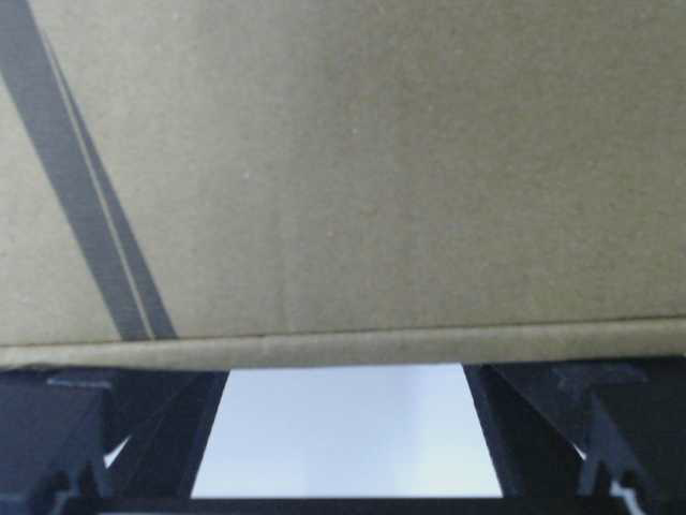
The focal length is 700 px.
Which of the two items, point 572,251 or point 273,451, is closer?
point 572,251

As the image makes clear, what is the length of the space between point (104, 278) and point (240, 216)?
21 mm

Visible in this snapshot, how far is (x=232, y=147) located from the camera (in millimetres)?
81

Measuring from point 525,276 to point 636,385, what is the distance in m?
0.019

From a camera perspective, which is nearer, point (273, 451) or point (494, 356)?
point (494, 356)

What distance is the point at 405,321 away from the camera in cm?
9.4

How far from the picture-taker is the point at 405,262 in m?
0.089

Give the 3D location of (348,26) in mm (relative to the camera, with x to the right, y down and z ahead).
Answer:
(1, -26, 74)

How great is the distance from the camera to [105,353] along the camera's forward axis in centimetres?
9.6

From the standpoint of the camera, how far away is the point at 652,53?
75 millimetres

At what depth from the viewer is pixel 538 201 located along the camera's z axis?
0.084 meters

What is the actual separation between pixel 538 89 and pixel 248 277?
4.2cm

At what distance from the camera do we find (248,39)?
7.5 centimetres

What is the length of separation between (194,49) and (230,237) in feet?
0.077

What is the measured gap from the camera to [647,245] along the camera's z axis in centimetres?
8.7

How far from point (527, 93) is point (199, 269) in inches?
1.79

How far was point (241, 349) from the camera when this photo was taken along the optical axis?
95 millimetres

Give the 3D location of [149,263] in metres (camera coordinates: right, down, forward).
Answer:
(-0.024, -0.001, 0.090)

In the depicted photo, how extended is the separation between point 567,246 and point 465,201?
1.5 cm

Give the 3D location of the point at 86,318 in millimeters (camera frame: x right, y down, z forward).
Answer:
(-35, 7, 95)
